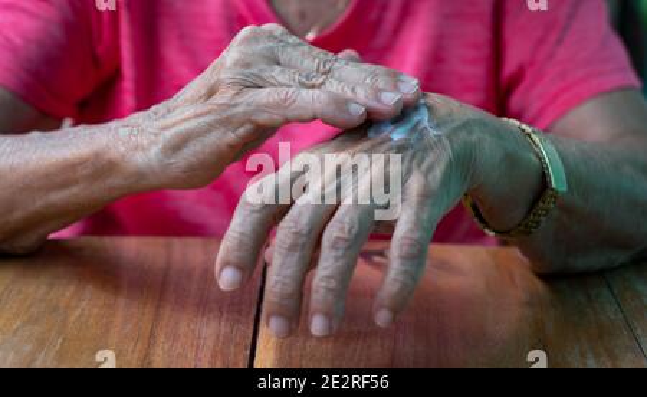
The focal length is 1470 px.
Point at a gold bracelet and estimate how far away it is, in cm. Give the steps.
Position in the image: (547, 197)
Opposite edges: (505, 238), (552, 145)
Size in the image = sqrt((552 - 505)^2 + (238 - 145)^2) = 104 px
Real size: about 5.3 cm
Distance from the camera = focal length * real size / size in the image = 1470 * 5.3 / 104 = 74.9 cm
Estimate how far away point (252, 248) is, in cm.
67.0
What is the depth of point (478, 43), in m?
0.892
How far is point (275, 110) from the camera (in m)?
0.708
